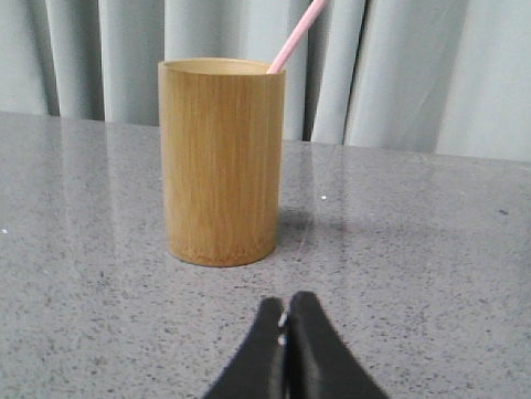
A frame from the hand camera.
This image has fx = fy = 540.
### If the gripper moved left, as seen from its wrist camera, would that carry it toward the bamboo cup?
[A] no
[B] yes
B

### Going to the bamboo cup and then back again, does the gripper move leftward first, in the camera's view?
[A] no
[B] yes
B

